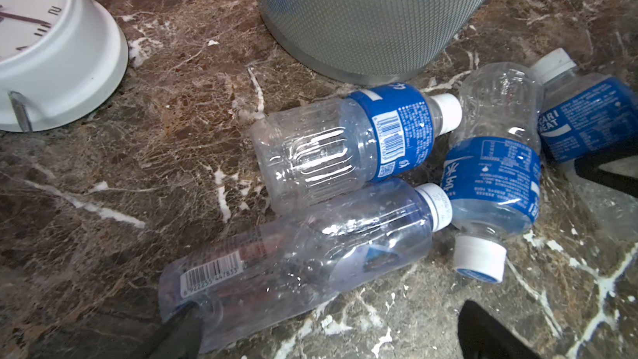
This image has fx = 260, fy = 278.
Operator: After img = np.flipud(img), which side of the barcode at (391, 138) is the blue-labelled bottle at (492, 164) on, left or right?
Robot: right
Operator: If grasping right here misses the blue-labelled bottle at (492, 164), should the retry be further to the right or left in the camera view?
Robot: right
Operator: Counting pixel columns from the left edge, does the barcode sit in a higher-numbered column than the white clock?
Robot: yes
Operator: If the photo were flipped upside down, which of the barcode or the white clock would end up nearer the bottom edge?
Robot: the white clock
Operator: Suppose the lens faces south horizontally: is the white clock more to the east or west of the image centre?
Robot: east
